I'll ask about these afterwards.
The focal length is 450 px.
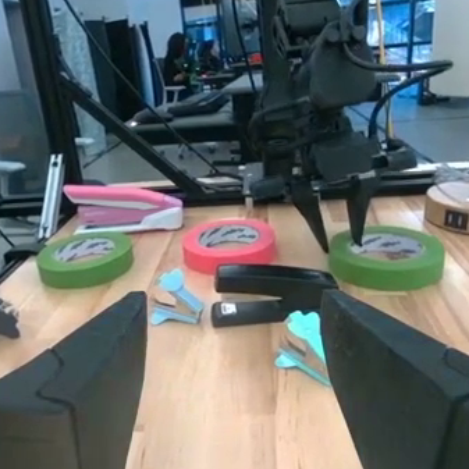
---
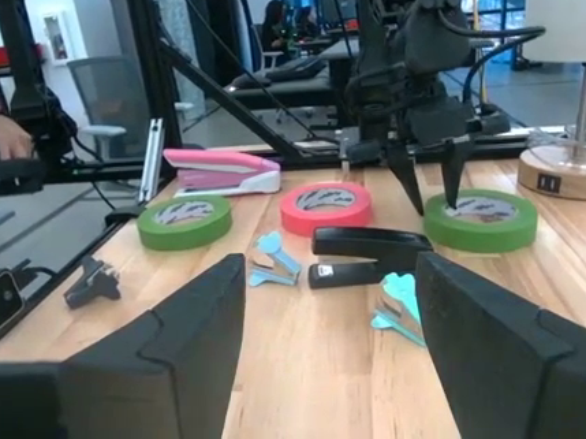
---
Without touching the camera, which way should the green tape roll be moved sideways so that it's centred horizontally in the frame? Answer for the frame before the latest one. left
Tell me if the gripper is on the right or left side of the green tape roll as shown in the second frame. left
